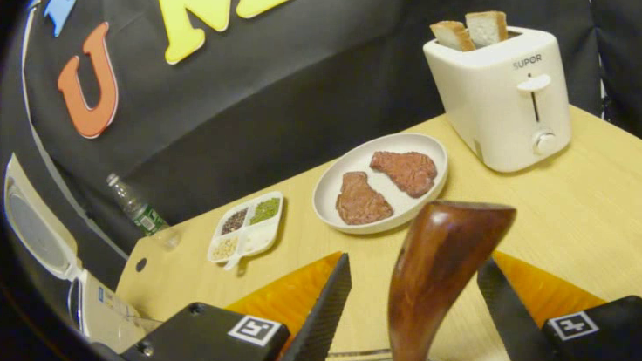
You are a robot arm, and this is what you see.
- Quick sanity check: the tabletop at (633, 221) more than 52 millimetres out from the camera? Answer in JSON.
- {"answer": true}
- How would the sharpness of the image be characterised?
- Somewhat soft and slightly blurred
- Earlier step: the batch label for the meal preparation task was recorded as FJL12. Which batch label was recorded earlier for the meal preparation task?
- The recorded batch label was FJL12.
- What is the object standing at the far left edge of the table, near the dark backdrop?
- A clear plastic bottle
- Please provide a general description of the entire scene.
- A light wooden table stands before a dark backdrop decorated with large colourful letters. On it are a white toaster holding bread, a white plate with two brown pieces that look like meat, a divided dish with differently coloured contents, and a bottle. Black and orange gripper fingers appear in the foreground, with a glossy brown curved object between them.
